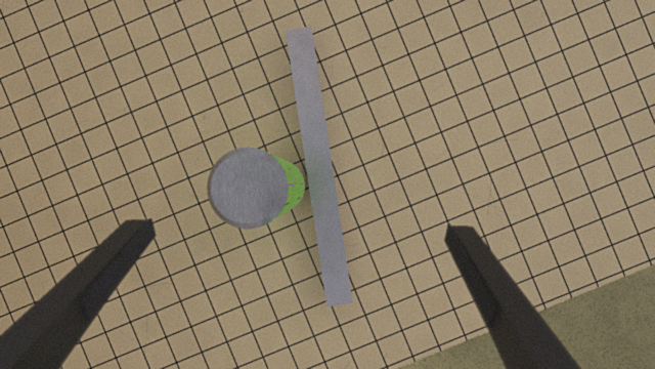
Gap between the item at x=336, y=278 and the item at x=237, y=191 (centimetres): 0.5
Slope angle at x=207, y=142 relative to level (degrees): 0
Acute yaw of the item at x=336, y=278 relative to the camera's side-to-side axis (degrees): 81
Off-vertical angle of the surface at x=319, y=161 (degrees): 90
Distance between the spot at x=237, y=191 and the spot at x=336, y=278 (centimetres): 15.8
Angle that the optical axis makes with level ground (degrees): 89
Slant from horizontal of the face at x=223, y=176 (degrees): 0
